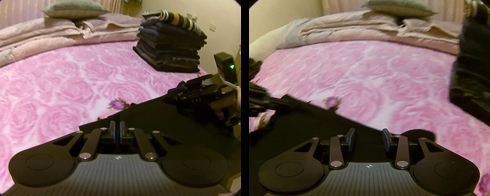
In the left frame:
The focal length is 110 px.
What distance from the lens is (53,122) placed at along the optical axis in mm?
206

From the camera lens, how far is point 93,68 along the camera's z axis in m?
0.393

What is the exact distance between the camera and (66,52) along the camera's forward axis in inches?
18.67

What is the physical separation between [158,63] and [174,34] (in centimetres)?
15.8

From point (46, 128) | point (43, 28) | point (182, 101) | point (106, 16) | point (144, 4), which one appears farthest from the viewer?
point (144, 4)

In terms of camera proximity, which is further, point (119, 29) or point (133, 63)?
point (119, 29)

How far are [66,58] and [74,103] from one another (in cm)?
27.7

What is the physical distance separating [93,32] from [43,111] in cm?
54.4

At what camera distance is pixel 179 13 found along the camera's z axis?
1062mm

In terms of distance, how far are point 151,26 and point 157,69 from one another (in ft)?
0.713

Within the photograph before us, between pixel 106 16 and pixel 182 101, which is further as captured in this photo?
pixel 106 16

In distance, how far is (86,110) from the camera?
9.76 inches

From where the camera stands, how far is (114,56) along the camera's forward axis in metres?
0.509

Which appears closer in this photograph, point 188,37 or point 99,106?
point 99,106

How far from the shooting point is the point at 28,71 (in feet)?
1.060

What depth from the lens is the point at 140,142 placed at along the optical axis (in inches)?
2.96

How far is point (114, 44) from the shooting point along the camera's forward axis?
66.4 cm

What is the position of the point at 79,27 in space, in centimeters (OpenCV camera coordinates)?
(-23.9, -41.8, 54.2)

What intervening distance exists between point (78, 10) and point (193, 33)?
0.635m

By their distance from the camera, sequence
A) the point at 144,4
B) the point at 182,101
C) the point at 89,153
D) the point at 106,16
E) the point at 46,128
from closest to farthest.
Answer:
the point at 89,153
the point at 46,128
the point at 182,101
the point at 106,16
the point at 144,4

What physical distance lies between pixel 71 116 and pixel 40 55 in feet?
1.401

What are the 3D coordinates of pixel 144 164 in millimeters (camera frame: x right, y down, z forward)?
(14, 37, 53)

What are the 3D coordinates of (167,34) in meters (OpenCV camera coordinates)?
(0.208, -0.274, 0.398)
